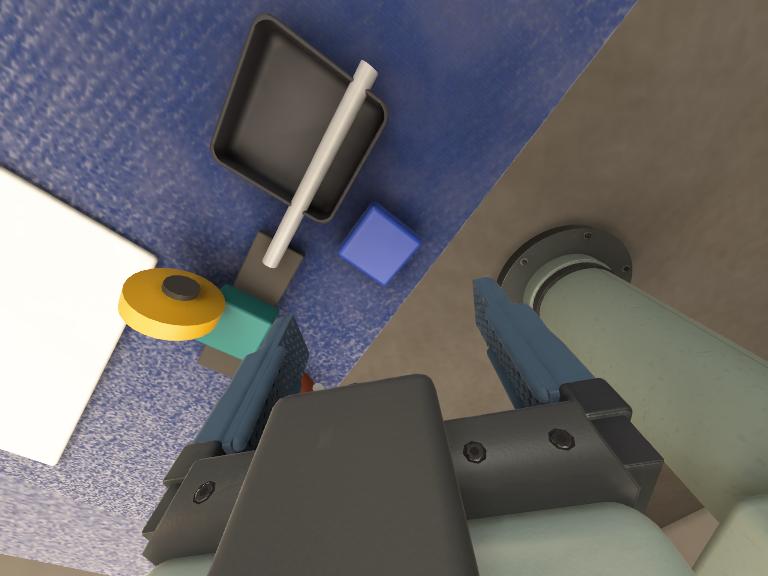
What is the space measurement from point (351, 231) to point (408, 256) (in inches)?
1.93

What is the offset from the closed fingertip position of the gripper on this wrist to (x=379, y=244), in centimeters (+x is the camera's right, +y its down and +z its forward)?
(-0.5, -5.1, 6.8)

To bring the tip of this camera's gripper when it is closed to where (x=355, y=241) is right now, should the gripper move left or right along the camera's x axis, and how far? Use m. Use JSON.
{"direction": "left", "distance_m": 0.023}

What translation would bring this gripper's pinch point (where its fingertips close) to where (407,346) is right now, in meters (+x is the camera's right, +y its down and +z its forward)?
(0.099, 0.232, 1.070)

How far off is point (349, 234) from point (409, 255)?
1.97 inches

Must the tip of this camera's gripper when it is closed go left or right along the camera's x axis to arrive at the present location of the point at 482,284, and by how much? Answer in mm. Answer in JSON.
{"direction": "right", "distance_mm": 47}

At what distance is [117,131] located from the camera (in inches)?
8.13

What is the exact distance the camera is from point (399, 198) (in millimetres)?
231

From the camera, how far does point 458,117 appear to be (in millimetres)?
207

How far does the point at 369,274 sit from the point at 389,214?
50 mm

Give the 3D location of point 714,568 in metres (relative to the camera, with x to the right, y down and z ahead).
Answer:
(0.463, 0.393, 0.405)

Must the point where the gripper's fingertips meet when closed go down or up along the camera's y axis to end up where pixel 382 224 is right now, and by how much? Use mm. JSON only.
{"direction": "up", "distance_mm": 65}

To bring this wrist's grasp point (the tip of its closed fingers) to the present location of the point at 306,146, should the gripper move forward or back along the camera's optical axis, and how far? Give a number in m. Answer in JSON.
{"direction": "forward", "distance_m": 0.051}

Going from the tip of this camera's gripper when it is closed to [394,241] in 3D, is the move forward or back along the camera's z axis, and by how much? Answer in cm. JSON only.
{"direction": "forward", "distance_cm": 6.7}

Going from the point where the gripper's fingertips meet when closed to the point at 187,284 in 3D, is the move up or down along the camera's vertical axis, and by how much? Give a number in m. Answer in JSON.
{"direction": "up", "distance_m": 0.019}

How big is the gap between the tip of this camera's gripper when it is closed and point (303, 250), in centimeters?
12.6

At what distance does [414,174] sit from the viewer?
0.733 feet

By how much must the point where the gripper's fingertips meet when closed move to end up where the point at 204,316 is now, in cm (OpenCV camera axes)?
(-12.5, 0.3, 4.2)

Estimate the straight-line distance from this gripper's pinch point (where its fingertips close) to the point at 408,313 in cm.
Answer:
100.3

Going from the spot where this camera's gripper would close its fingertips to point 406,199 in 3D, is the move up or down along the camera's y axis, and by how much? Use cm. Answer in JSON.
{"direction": "up", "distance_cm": 8.8}
